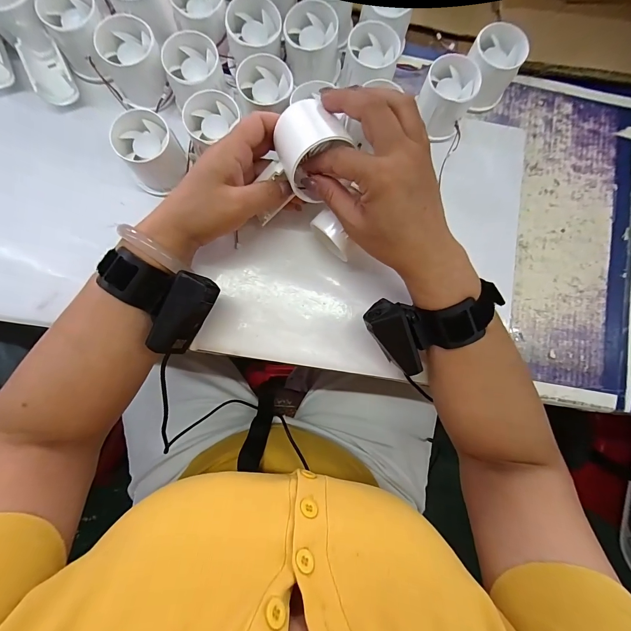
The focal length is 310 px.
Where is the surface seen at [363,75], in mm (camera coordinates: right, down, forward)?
(47, -235, 305)

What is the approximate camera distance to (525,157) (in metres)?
0.343

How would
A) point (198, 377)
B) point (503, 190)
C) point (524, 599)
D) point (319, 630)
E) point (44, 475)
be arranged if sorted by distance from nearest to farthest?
point (319, 630), point (524, 599), point (44, 475), point (503, 190), point (198, 377)

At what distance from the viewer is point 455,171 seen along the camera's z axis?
1.086 feet

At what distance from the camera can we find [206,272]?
0.304 meters

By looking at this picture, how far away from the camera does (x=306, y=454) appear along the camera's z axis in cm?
36.5

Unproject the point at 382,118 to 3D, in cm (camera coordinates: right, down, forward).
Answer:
(4.6, -13.6, 21.4)

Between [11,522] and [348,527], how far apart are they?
20.3 cm

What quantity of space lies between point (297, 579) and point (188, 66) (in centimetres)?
41.8

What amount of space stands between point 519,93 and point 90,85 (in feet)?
1.522

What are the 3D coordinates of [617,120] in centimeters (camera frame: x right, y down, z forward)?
(34.5, -22.4, 35.5)

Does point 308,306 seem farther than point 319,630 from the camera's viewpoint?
Yes

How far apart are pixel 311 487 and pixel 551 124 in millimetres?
453

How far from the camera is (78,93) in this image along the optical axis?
1.015 feet

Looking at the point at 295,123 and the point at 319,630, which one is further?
the point at 295,123

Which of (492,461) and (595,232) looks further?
(595,232)

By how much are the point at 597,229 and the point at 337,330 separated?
0.308m

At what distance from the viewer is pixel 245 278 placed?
31.2 centimetres

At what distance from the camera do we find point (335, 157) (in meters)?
0.226

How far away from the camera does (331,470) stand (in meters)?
0.364

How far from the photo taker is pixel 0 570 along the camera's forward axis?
0.161 metres

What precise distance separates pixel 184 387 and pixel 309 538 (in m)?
0.296

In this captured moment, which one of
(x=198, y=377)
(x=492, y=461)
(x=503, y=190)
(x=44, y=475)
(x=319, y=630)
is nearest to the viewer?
(x=319, y=630)
